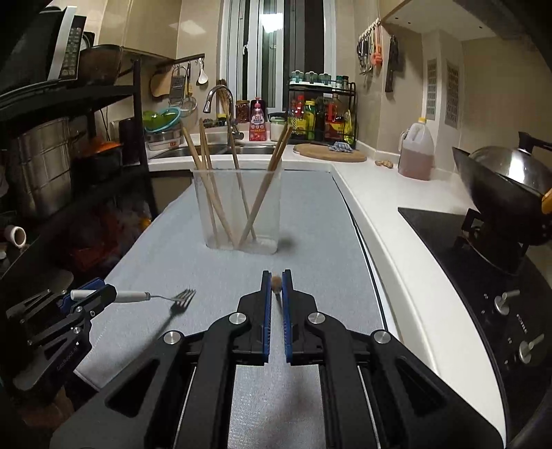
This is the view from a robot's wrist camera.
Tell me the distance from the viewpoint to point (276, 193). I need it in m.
0.334 m

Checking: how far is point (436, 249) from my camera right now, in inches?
11.5 in

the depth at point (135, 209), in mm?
902 mm

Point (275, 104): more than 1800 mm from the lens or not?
no

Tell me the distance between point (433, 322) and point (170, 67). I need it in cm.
176.0 cm

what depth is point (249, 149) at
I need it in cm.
115.3 cm

